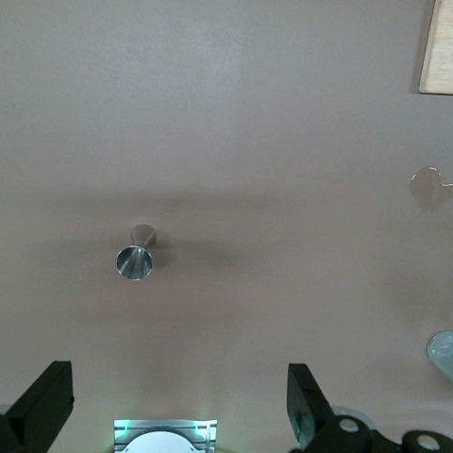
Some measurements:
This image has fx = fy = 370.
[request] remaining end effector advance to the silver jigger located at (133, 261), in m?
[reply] 0.325m
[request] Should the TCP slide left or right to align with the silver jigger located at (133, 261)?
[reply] left
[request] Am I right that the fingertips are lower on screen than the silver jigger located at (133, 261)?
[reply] yes
